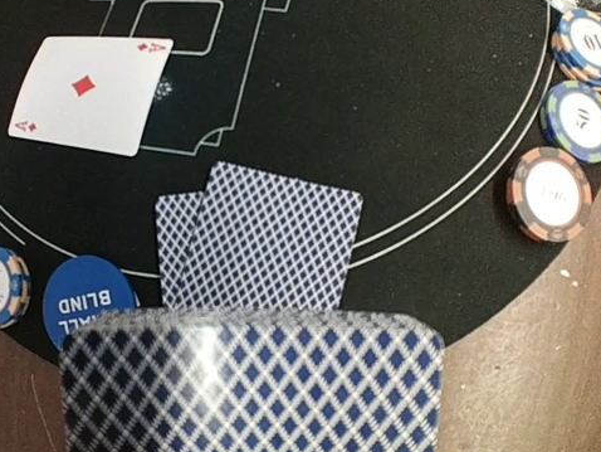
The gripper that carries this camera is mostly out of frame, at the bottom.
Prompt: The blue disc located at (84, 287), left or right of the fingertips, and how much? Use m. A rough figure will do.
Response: It comes to 0.07 meters left.

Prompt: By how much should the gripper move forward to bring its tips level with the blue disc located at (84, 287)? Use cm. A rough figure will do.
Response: Close to 8 centimeters.

